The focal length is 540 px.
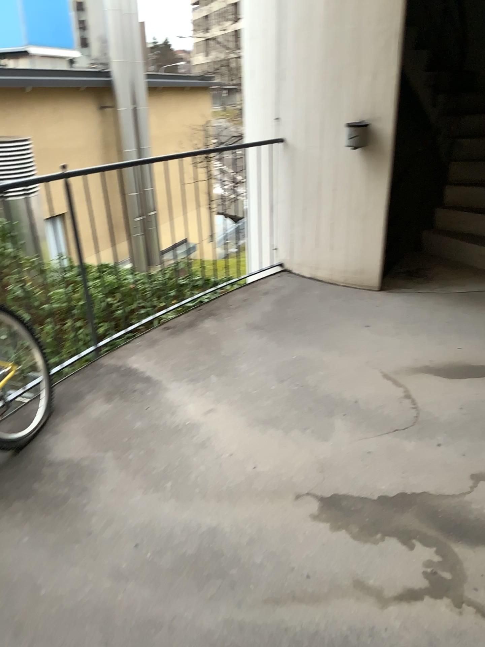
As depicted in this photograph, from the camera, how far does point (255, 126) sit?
4273 millimetres

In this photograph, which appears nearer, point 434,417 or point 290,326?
point 434,417

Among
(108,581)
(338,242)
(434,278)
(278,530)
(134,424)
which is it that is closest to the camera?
(108,581)

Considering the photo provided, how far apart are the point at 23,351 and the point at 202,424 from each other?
0.95 metres

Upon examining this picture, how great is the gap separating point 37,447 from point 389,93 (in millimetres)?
2923

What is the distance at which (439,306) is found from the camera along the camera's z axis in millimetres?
3686

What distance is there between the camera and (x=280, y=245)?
4312 millimetres

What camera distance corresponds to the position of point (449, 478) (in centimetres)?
204

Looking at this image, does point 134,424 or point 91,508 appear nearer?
point 91,508

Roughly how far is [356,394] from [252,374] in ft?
1.79

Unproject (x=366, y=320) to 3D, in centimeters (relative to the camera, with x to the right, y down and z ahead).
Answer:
(80, 3, 345)

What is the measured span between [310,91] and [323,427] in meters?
2.43

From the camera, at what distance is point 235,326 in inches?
134

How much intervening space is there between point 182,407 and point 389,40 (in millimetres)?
2559

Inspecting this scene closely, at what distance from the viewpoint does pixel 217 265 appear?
12.9 ft

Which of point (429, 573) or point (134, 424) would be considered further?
point (134, 424)

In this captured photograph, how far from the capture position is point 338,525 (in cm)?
183

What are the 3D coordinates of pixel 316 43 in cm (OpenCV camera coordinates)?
(49, -181, 355)

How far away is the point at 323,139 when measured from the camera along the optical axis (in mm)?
3750

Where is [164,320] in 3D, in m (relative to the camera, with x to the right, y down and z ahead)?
(-0.50, 0.03, 3.49)

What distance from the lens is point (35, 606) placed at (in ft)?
5.14

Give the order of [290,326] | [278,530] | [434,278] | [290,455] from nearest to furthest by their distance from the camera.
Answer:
[278,530]
[290,455]
[290,326]
[434,278]

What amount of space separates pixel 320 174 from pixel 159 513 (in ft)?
8.97
